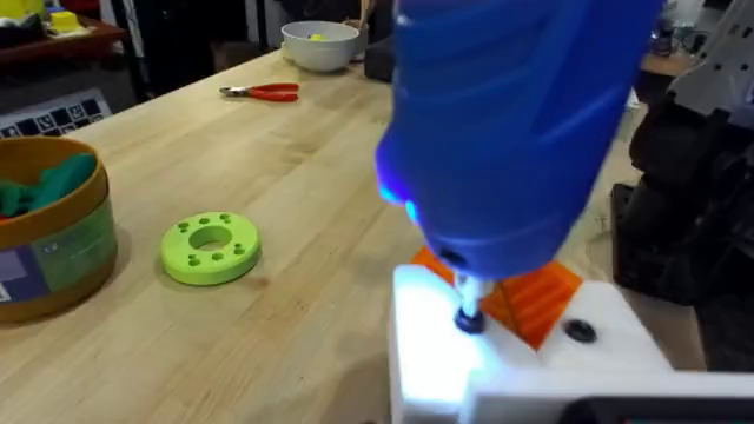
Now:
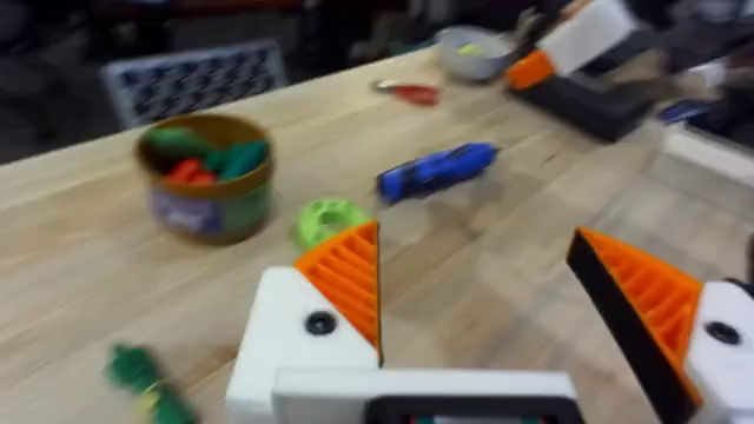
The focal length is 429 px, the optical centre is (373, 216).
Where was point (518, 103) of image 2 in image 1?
[381, 82]
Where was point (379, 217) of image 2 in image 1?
[269, 220]
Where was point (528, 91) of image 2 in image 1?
[387, 69]
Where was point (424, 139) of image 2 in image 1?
[296, 133]
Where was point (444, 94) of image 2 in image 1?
[304, 88]
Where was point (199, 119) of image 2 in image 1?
out of view
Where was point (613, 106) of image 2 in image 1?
hidden
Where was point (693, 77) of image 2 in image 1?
hidden
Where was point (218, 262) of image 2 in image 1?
[56, 334]
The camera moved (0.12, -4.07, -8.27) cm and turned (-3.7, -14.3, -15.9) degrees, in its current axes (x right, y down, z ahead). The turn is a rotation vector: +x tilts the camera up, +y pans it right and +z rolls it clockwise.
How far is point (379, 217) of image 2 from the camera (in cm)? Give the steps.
Same point in image 1: (269, 220)
Lens distortion: small
Corrected for the turn = (269, 220) rotated by (3.7, 14.3, 15.9) degrees = (383, 179)
Parallax in y = 179 - 217 = -38 px
Pixels from centre = 179 - 216 = -37 px
Depth = (focal length · move down - pixels from centre · move ahead) / parallax = (429 · (-4.07) - (-37) · (-8.27)) / (-38) = (-1746.03 - 305.99) / (-38) = -2052.02 / (-38) = 54.0 cm
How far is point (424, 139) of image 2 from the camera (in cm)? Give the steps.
Same point in image 1: (296, 133)
Lens distortion: small
Corrected for the turn = (296, 133) rotated by (3.7, 14.3, 15.9) degrees = (432, 101)
Parallax in y = 101 - 139 = -38 px
Pixels from centre = 101 - 216 = -115 px
Depth = (focal length · move down - pixels from centre · move ahead) / parallax = (429 · (-4.07) - (-115) · (-8.27)) / (-38) = (-1746.03 - 951.05) / (-38) = -2697.08 / (-38) = 71.0 cm
